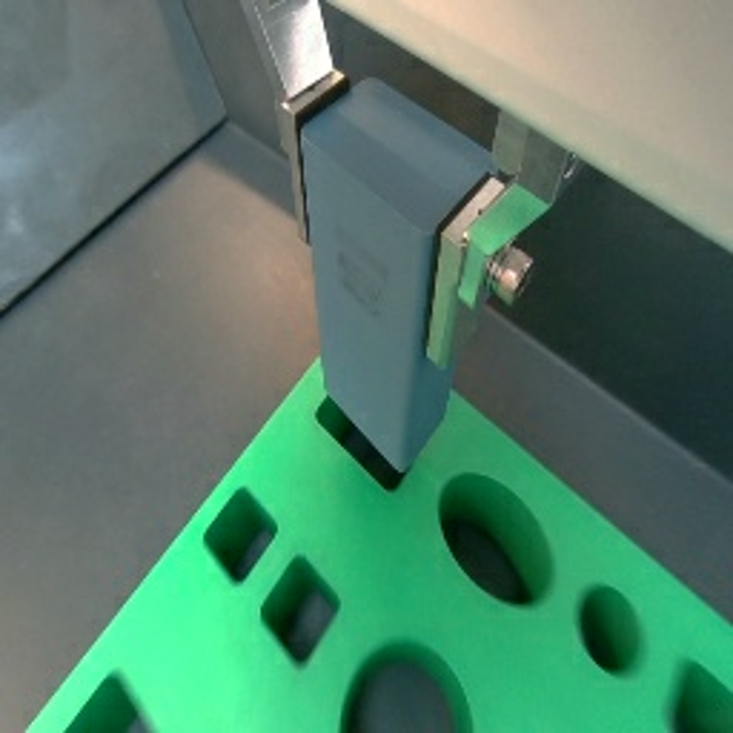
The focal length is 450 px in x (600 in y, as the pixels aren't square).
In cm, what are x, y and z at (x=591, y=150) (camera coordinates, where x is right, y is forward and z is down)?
(3.7, 7.1, -2.6)

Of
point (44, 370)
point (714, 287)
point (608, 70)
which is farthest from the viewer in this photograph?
point (44, 370)

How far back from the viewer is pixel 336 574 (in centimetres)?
19.9

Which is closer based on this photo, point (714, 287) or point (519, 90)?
point (519, 90)

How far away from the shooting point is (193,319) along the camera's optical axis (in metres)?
0.327

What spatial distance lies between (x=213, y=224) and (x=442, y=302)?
0.960 ft

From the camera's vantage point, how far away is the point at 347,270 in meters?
0.145

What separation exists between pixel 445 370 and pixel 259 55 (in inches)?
11.09

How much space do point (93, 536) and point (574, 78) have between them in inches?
11.47

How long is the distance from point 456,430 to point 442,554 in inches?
1.89

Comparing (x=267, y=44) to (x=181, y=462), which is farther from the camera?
(x=181, y=462)

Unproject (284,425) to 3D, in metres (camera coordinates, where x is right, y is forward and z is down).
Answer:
(-0.038, 0.232, 0.023)

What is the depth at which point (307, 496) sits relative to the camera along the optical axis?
215mm

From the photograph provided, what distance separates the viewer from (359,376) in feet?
0.572

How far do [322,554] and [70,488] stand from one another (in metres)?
0.177

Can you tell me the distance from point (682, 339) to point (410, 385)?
18.0 centimetres

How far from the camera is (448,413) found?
0.231 meters

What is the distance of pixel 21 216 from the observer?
0.341 meters

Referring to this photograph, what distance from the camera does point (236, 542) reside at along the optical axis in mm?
237

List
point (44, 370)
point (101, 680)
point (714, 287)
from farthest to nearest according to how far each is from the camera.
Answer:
1. point (44, 370)
2. point (714, 287)
3. point (101, 680)

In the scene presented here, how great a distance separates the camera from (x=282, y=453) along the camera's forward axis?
225 millimetres

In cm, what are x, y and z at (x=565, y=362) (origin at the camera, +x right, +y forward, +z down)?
(13.9, 29.9, -0.2)

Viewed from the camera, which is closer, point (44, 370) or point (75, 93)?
point (44, 370)
